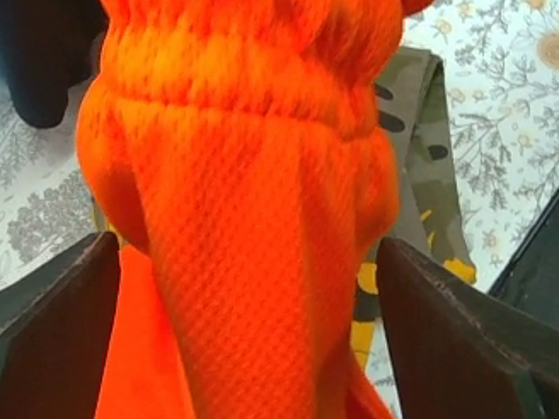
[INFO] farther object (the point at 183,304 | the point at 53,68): the point at 53,68
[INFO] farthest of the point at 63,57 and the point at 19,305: the point at 63,57
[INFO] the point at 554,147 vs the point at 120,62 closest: the point at 120,62
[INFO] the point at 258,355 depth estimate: 117 millimeters
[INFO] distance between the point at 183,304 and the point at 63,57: 427 millimeters
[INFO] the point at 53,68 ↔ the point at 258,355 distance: 422 millimeters
